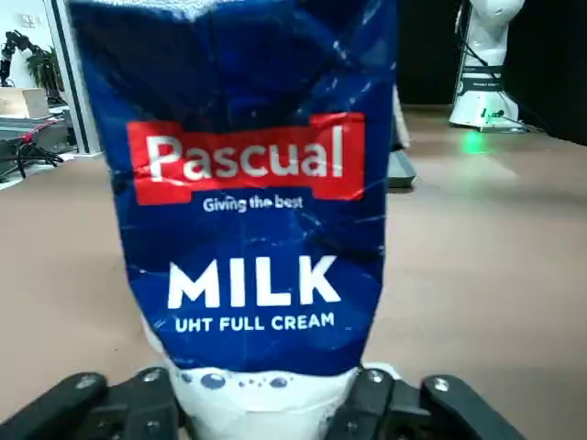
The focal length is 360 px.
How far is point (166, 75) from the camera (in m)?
0.067
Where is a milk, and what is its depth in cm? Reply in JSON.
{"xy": [256, 228], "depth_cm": 7.7}
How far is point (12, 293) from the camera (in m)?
0.310
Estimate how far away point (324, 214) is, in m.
0.077
